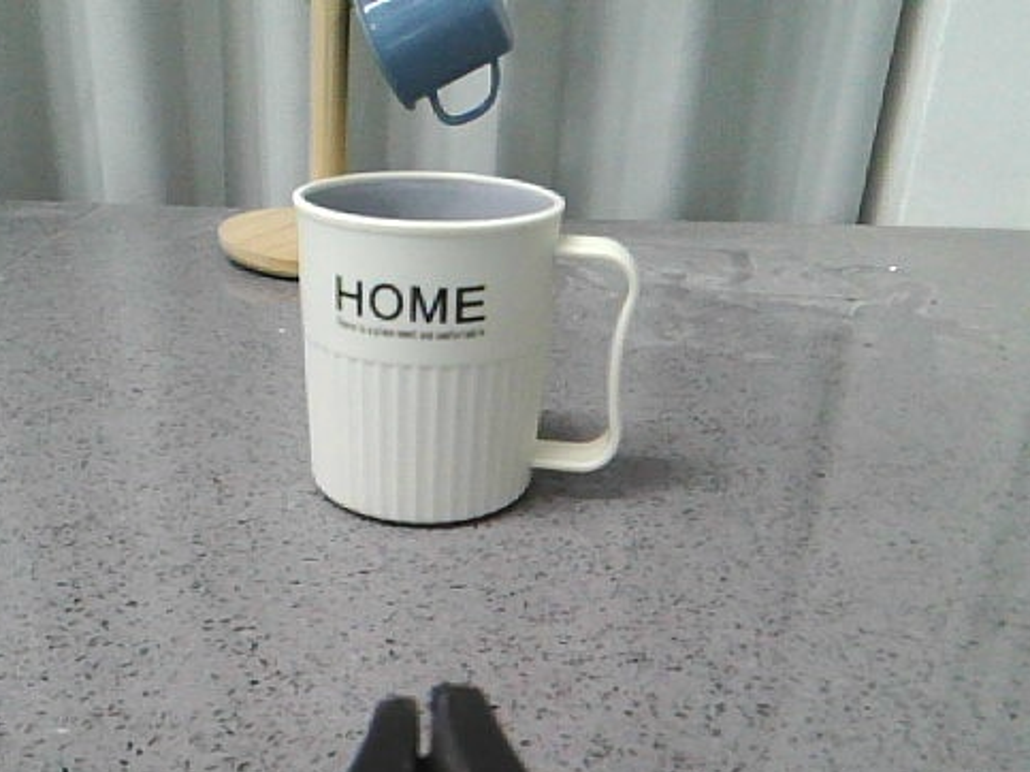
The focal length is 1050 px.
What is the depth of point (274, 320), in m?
0.521
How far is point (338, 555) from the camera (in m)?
0.317
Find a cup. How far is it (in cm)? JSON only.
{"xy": [433, 340], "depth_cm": 30.6}
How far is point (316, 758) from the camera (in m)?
0.236
